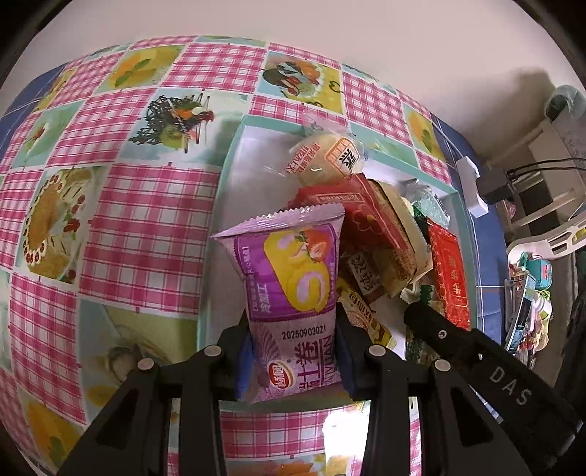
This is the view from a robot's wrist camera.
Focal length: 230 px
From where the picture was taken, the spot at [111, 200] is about 144 millimeters away.
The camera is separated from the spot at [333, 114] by 246 millimeters.
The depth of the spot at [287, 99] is 230 millimeters.
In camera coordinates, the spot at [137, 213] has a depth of 151 millimeters.
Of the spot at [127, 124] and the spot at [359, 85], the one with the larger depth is the spot at [359, 85].
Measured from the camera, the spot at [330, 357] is 92 millimeters away.
